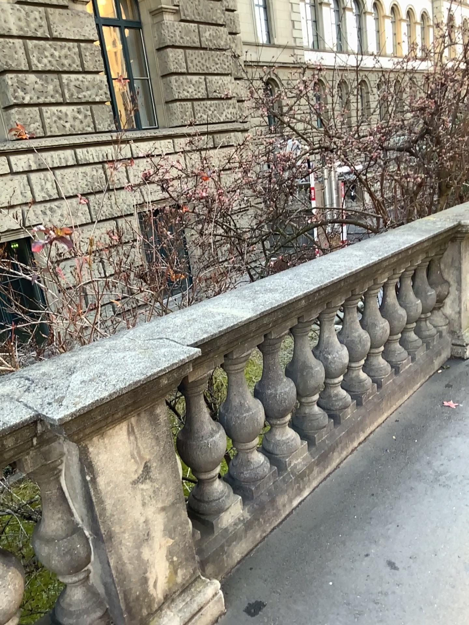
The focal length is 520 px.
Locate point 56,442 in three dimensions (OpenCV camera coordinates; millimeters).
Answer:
(-508, 391, 1482)

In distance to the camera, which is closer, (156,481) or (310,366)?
(156,481)

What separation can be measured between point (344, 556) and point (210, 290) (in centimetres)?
135

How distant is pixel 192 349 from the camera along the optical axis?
1.64 metres

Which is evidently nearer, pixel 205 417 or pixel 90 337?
pixel 90 337

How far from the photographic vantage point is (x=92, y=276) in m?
2.09

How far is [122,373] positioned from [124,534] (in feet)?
1.72

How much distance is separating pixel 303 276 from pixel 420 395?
1510 millimetres

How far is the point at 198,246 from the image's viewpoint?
8.54ft

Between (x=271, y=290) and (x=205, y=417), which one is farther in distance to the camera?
(x=271, y=290)

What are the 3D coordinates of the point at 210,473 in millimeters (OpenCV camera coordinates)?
(-94, 674, 2072)

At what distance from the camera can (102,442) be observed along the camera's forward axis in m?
1.51

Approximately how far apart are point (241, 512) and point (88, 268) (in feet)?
3.99

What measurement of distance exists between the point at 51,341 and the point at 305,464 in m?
1.41

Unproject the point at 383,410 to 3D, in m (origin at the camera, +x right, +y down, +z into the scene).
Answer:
(0.90, 0.63, 3.11)

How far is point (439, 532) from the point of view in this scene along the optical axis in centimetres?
219

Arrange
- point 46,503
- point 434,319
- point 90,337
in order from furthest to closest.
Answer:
1. point 434,319
2. point 90,337
3. point 46,503

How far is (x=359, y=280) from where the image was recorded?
2.67 meters

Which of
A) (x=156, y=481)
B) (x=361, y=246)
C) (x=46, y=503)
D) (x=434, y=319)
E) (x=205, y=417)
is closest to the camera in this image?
(x=46, y=503)

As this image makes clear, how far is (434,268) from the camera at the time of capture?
3678 millimetres

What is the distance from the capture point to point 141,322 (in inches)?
79.6

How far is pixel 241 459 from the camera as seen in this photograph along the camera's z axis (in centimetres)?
230

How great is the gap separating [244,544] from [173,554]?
486mm
